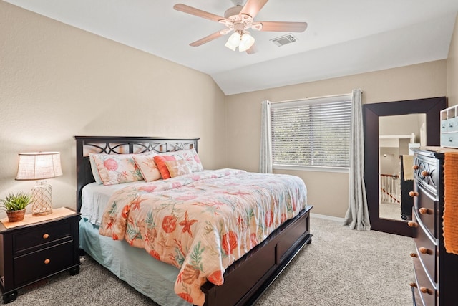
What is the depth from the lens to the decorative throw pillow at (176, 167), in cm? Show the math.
Edge pixels: (167, 169), (187, 164)
True size across the view ~ 28.3 cm
Size in pixels = sqrt((187 - 167)**2 + (169 - 164)**2) = 21 px
Focal length ~ 230 px
Depth = focal length * true size / size in pixels = 230 * 28.3 / 21 = 310.0 cm
